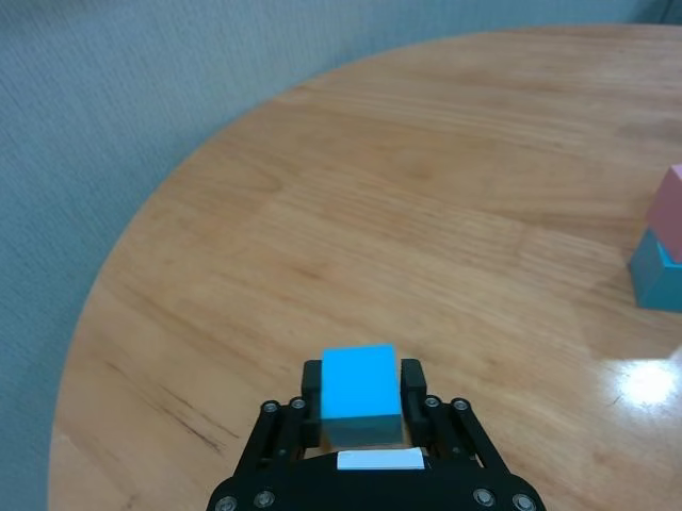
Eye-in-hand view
nearest to cam (the spot at pixel (x=602, y=384)|the spot at pixel (x=475, y=210)) = The spot at pixel (x=602, y=384).
distance the spot at pixel (x=47, y=300) to the spot at pixel (x=494, y=246) = 36.9 cm.
the spot at pixel (x=109, y=308) ↔ the spot at pixel (x=53, y=272) distance = 14.7 cm.
farther of the spot at pixel (x=352, y=98) and the spot at pixel (x=109, y=308) = The spot at pixel (x=352, y=98).
the spot at pixel (x=352, y=98) to the spot at pixel (x=475, y=210) straight line = 18.7 cm.
